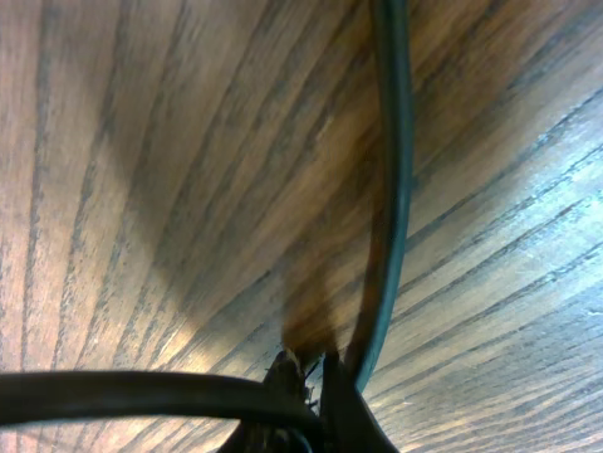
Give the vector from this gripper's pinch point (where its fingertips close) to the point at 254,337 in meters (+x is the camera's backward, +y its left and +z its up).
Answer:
(-0.001, 0.015, 0.009)

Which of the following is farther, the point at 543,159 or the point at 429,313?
the point at 429,313

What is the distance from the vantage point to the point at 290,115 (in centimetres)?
6.0

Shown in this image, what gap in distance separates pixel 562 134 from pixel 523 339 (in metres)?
0.043

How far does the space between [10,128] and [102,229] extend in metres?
0.023

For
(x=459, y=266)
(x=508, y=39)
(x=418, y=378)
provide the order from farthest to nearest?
(x=418, y=378) → (x=459, y=266) → (x=508, y=39)

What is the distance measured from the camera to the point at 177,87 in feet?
0.201

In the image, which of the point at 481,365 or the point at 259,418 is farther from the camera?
the point at 481,365

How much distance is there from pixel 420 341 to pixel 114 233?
0.218ft

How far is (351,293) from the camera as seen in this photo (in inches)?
3.15

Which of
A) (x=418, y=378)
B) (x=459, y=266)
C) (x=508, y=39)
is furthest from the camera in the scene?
(x=418, y=378)

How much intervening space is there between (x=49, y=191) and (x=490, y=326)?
0.294ft

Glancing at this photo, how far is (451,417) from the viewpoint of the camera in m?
0.099

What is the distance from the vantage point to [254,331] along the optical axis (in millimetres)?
94

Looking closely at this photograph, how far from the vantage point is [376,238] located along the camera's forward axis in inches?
2.77

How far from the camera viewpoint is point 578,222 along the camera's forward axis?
0.060 m

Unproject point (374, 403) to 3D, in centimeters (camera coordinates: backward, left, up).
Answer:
(-10.2, -1.9, -4.5)

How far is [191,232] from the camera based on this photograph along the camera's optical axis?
0.259 feet

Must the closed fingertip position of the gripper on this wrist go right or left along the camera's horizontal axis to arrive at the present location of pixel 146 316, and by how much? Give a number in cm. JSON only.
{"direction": "left", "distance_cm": 4.2}

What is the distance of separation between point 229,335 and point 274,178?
46 millimetres

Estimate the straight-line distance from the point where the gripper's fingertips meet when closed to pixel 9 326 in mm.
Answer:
88

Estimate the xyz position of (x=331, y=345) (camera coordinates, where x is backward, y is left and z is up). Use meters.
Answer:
(-0.091, -0.007, -0.027)

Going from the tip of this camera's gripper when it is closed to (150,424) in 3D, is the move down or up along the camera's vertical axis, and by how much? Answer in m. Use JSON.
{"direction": "down", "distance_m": 0.032}

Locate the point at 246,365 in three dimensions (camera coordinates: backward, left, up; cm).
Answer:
(-10.3, 1.4, -3.5)

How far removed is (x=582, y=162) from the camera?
0.055 meters

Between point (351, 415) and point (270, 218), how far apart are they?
3.5 centimetres
